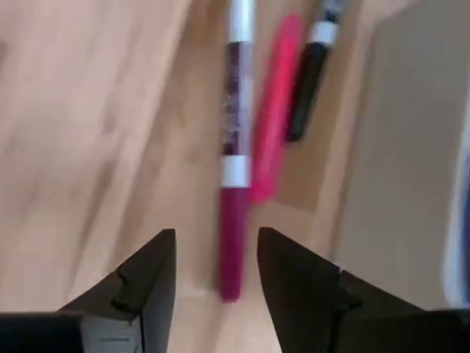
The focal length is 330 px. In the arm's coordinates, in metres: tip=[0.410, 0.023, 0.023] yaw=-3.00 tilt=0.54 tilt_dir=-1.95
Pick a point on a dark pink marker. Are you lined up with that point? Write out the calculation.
Dark pink marker: at (232, 200)
Spot straight below the gripper: (193, 236)
Gap right in the image ≈ 0.013 m
Gap up in the image ≈ 0.014 m
Image right, in the arm's axes = (cos(yaw), sin(yaw)) = (cos(-3.00), sin(-3.00)) = (-0.990, -0.141)
Image up, in the arm's axes = (-sin(yaw), cos(yaw)) = (0.141, -0.990)
Move = gap right × image right + gap up × image up = 0.013 × (-0.990, -0.141) + 0.014 × (0.141, -0.990) = (-0.011, -0.016) m
Target = tip + move = (0.410, 0.023) + (-0.011, -0.016) = (0.399, 0.007) m
Length of the move = √((-0.011)² + (-0.016)²) = 0.019 m
Lined up (within 0.02 m)? 0.019 < 0.02, so yes
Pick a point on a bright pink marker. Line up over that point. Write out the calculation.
Bright pink marker: at (274, 113)
Spot straight below the gripper: (193, 236)
Gap right in the image ≈ 0.034 m
Gap up in the image ≈ 0.054 m
Image right, in the arm's axes = (cos(yaw), sin(yaw)) = (cos(-3.00), sin(-3.00)) = (-0.990, -0.141)
Image up, in the arm's axes = (-sin(yaw), cos(yaw)) = (0.141, -0.990)
Move = gap right × image right + gap up × image up = 0.034 × (-0.990, -0.141) + 0.054 × (0.141, -0.990) = (-0.026, -0.058) m
Target = tip + move = (0.410, 0.023) + (-0.026, -0.058) = (0.384, -0.035) m
Length of the move = √((-0.026)² + (-0.058)²) = 0.064 m
Lined up before moving (within 0.02 m)? 0.064 ≥ 0.02, so no
